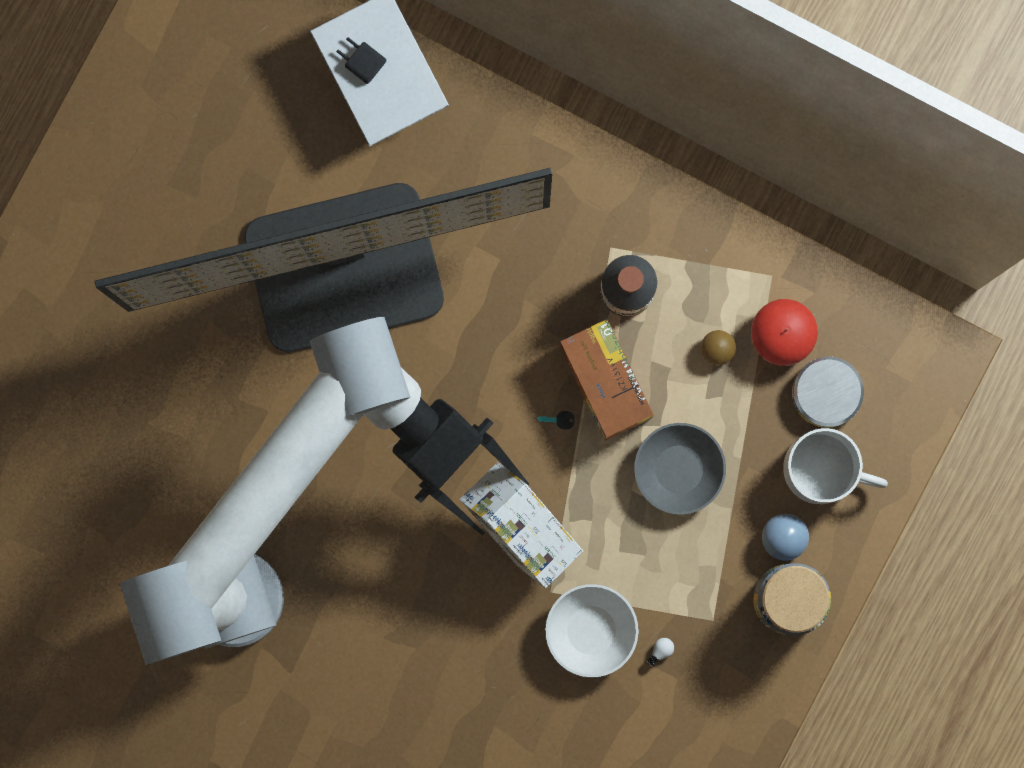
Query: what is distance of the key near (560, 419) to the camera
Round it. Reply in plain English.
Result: That's 4.3 meters.
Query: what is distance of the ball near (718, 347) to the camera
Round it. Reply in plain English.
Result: That's 4.2 meters.
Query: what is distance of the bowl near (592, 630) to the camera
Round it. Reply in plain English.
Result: That's 4.2 meters.
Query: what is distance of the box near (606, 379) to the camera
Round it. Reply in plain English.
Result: That's 4.2 meters.
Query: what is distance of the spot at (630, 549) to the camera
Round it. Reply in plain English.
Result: That's 4.3 meters.
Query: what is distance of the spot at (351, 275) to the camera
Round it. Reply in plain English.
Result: That's 4.3 meters.
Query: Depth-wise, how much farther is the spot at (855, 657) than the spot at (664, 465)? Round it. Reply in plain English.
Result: 0.9 meters behind.
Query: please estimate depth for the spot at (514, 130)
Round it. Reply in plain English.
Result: Approximately 4.3 meters.
